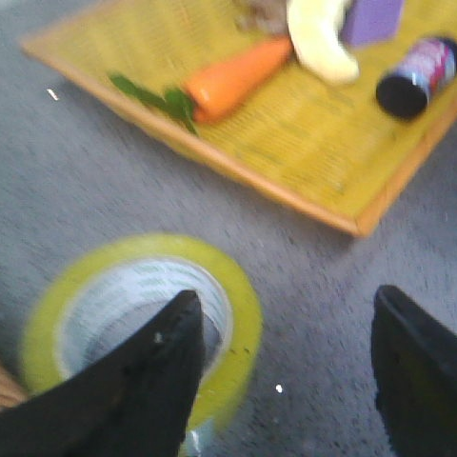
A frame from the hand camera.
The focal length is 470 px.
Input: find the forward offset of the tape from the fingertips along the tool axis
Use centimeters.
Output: 13.5 centimeters
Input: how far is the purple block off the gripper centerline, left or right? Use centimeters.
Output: right by 8.9 centimeters
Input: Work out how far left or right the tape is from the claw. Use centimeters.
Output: left by 10.2 centimeters
